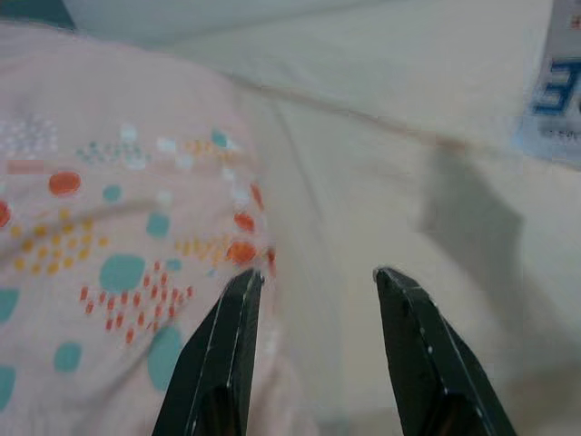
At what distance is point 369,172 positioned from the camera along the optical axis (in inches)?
18.07

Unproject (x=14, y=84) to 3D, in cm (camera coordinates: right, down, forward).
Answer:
(-27.7, -13.6, 37.0)

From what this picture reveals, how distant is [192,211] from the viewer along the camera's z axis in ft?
1.004

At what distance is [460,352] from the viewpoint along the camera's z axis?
0.073 m

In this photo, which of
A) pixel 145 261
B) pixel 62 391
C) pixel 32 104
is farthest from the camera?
pixel 32 104

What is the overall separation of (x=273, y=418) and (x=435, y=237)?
23.5 centimetres

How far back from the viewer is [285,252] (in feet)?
1.291

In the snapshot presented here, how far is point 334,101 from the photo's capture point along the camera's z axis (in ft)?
1.906

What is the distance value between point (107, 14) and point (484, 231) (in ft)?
2.883

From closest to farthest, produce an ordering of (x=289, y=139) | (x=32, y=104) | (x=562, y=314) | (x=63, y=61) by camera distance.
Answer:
(x=562, y=314)
(x=32, y=104)
(x=63, y=61)
(x=289, y=139)

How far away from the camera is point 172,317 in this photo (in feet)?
0.784

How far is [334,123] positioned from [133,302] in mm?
396

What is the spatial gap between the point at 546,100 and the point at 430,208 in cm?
14.9

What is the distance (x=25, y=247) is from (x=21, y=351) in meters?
0.069

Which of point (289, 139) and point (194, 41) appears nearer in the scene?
point (289, 139)

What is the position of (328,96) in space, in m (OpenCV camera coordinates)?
(0.062, -0.199, 0.593)

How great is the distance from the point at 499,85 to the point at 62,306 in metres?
0.618

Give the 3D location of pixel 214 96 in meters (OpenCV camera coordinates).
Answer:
(-0.103, -0.169, 0.505)

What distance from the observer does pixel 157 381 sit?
0.218 m

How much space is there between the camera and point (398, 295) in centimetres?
9.4

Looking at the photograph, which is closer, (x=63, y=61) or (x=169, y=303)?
(x=169, y=303)

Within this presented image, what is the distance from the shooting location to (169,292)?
24.8cm
